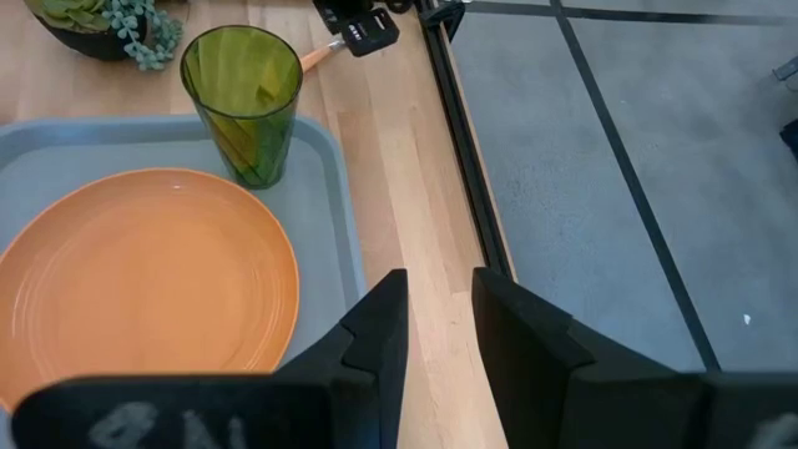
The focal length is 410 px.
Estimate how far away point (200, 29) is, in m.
0.504
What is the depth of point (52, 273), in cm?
35.6
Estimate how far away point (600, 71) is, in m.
1.862
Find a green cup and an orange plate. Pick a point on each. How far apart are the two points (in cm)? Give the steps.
Green cup: pixel (240, 64), depth ≈ 34.8 cm
Orange plate: pixel (151, 275), depth ≈ 38.3 cm
Difference across the image ≈ 21.1 cm
Depth difference = 38.3 − 34.8 = 3.5 cm
Straight-line distance = √(difference across the image² + depth difference²) = √(21.1² + 3.5²) = 21.4 cm
